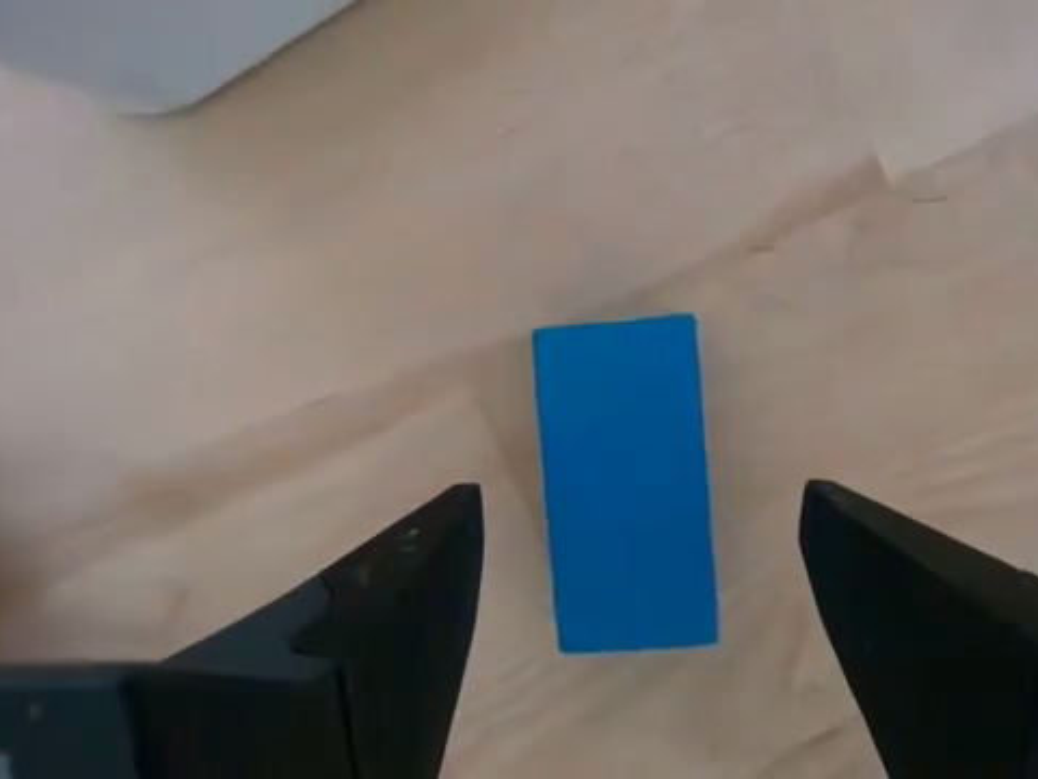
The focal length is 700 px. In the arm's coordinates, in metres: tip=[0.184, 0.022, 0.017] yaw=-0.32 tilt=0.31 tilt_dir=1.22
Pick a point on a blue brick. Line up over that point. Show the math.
Blue brick: at (621, 481)
Going straight down, the gripper lands at: (631, 504)
Error right in the picture ≈ -0.002 m
Error up in the picture ≈ 0.005 m
Picture right, in the arm's axes = (cos(yaw), sin(yaw)) = (cos(-0.32), sin(-0.32)) = (0.949, -0.315)
Picture up, in the arm's axes = (-sin(yaw), cos(yaw)) = (0.315, 0.949)
Move = error right × picture right + error up × picture up = -0.002 × (0.949, -0.315) + 0.005 × (0.315, 0.949) = (0.000, 0.005) m
Goal = tip + move = (0.184, 0.022) + (0.000, 0.005) = (0.184, 0.027) m
Length of the move = √(0.000² + 0.005²) = 0.005 m
Lined up to begin with (within 0.02 m)? 0.005 < 0.02, so yes
